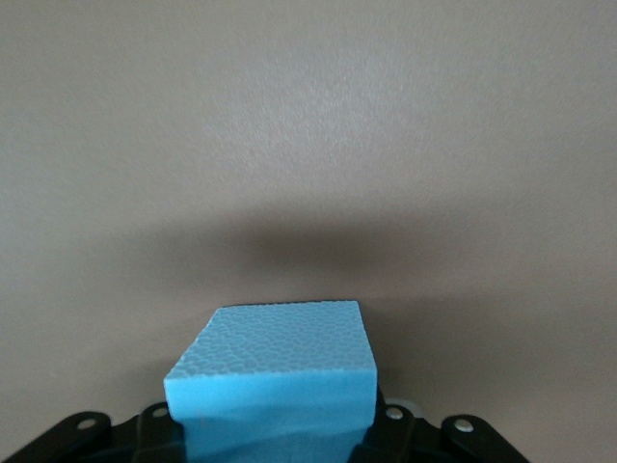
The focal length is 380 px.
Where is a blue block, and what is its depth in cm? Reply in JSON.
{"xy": [273, 385], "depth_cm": 10.4}
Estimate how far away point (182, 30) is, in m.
0.14
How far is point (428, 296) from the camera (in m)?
0.15
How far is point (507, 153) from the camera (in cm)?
14.3
